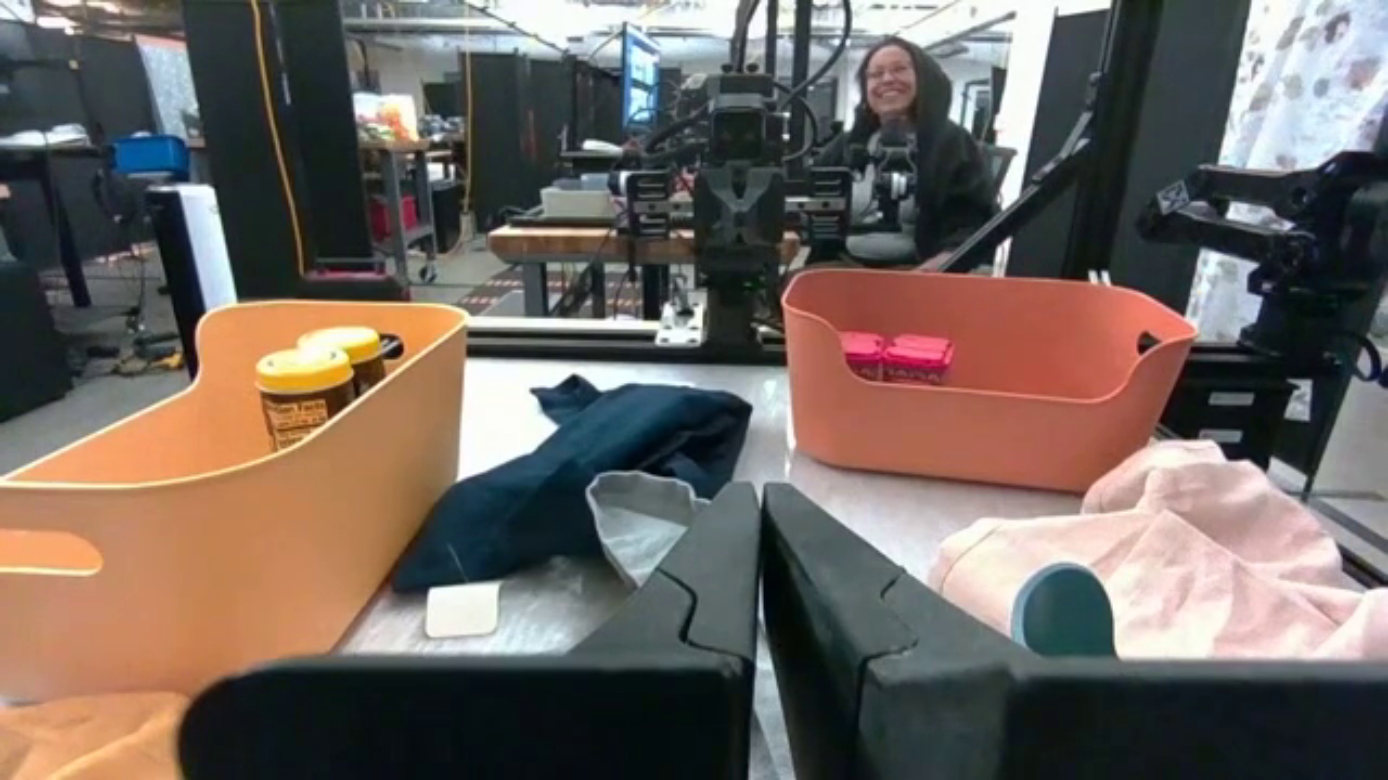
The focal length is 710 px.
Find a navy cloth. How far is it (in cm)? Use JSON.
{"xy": [508, 521], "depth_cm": 41.8}
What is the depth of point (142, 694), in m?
0.278
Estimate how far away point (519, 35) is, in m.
4.794
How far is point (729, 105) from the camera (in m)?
0.581
